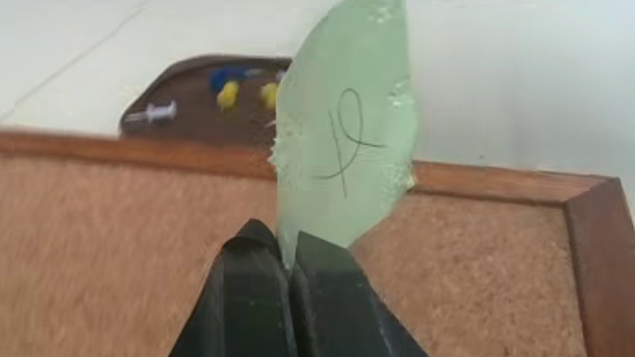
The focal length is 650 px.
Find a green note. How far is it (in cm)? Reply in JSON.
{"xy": [348, 121], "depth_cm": 11.1}
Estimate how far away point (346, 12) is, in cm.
11.5
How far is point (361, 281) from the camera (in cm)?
7.9
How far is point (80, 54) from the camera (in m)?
0.392
